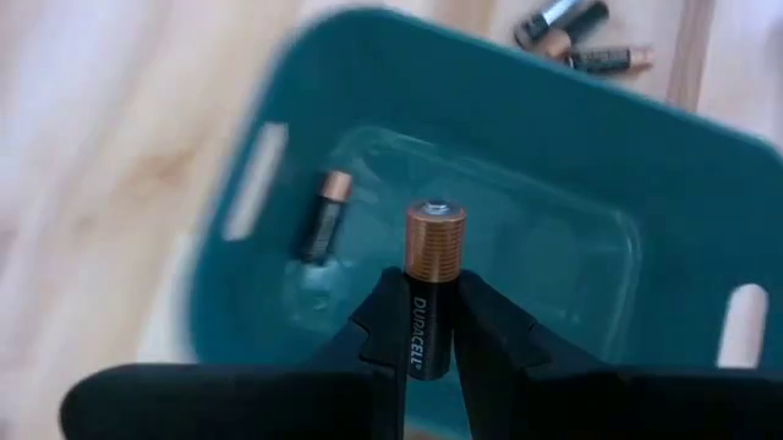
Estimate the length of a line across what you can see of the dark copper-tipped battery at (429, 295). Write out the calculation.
Real size ≈ 4.7 cm
Opposite edges: (423, 379), (437, 200)
Size in pixels = √((437 - 423)² + (379 - 200)²) = 180 px
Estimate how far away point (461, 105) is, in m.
0.19
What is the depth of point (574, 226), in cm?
21.9
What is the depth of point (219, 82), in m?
0.22
